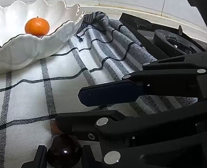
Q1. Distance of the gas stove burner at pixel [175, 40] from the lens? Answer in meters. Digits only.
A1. 0.280

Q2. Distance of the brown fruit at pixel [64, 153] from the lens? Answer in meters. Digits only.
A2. 0.103

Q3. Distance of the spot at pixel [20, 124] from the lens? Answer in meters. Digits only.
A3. 0.133

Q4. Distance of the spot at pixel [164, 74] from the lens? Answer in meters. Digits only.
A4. 0.112

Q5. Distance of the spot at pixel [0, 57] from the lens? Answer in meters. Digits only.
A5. 0.136

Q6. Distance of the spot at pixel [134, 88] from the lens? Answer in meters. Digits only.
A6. 0.119

